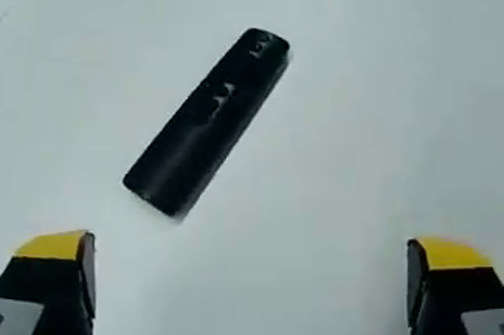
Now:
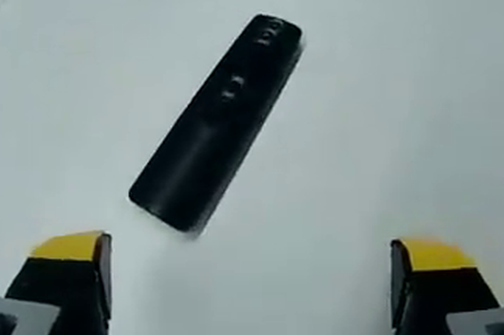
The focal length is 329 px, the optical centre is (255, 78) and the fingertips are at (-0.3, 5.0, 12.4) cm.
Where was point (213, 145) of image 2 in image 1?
[202, 141]
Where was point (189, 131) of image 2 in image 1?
[181, 129]
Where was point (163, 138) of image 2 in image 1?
[157, 134]
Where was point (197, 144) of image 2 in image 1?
[187, 140]
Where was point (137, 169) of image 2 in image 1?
[133, 161]
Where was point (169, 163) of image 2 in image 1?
[162, 156]
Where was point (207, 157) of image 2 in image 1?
[196, 152]
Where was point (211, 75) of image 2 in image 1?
[204, 81]
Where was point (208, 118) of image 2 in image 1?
[199, 119]
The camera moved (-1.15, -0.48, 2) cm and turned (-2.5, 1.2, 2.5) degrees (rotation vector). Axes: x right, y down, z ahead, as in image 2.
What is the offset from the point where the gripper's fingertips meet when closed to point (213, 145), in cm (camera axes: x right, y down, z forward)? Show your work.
In image 1: (202, 141)
Lens distortion: small
Corrected for the turn = (202, 141) rotated by (2.5, -1.2, -2.5) degrees = (198, 129)
Parallax in y = 129 - 145 = -16 px
Pixels from centre = 129 - 78 = 51 px
Depth = (focal length * move down - pixels from centre * move ahead) / parallax = (329 * (-0.48) - 51 * 2) / (-16) = (-157.92 - 102) / (-16) = -259.92 / (-16) = 16.2 cm
Right of the camera = (x - centre x) * depth / focal length = (213 - 255) * 16.2 / 329 = -2.1 cm
Down from the camera = (y - centre y) * depth / focal length = (145 - 78) * 16.2 / 329 = 3.3 cm
Offset = (right, down, depth) - fingertips = (-2.1, 3.3, 16.2) - (-0.3, 5.0, 12.4) = (-1.8, -1.7, 3.8) cm
Between the fingers? no
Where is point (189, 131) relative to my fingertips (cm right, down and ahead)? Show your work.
In image 1: (181, 129)
Lens distortion: small
Corrected for the turn = (181, 129) rotated by (2.5, -1.2, -2.5) degrees = (176, 118)
Parallax in x = 176 - 189 = -13 px
Pixels from centre = 176 - 255 = -79 px
Depth = (focal length * move right - pixels from centre * move ahead) / parallax = (329 * (-1.15) - (-79) * 2) / (-13) = (-378.35 - (-158)) / (-13) = -220.35 / (-13) = 16.9 cm
Right of the camera = (x - centre x) * depth / focal length = (189 - 255) * 16.9 / 329 = -3.4 cm
Down from the camera = (y - centre y) * depth / focal length = (131 - 78) * 16.9 / 329 = 2.7 cm
Offset = (right, down, depth) - fingertips = (-3.4, 2.7, 16.9) - (-0.3, 5.0, 12.4) = (-3.1, -2.3, 4.5) cm
Between the fingers? no
